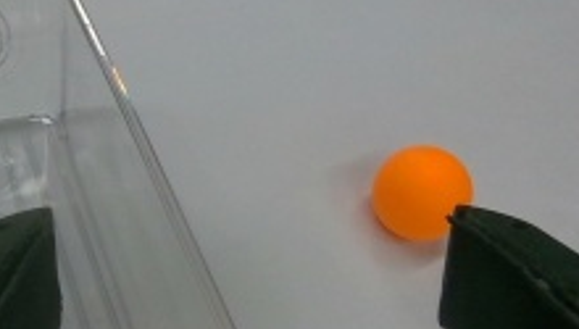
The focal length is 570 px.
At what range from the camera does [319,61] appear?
0.322 meters

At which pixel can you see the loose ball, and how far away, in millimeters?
[422,193], 235 millimeters

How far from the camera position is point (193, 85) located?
0.279 m

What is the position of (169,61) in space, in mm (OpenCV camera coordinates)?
(-60, -52, 285)

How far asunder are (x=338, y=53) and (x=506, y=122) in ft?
0.323

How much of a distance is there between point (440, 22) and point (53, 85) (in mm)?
252

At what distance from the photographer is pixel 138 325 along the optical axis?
0.191m

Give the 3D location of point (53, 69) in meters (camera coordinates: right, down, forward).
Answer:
(-0.096, -0.039, 0.223)

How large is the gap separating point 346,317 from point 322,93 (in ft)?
0.415

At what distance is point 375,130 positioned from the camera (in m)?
0.298

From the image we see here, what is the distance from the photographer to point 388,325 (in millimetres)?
224

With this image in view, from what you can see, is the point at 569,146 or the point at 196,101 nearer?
the point at 196,101

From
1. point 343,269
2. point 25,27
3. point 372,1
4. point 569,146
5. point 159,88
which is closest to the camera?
point 25,27

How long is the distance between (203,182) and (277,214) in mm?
34

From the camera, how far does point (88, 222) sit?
0.212 metres

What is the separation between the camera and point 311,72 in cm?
31.3

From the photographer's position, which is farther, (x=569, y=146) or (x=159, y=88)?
(x=569, y=146)

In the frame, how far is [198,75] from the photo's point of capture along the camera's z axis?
0.285 meters
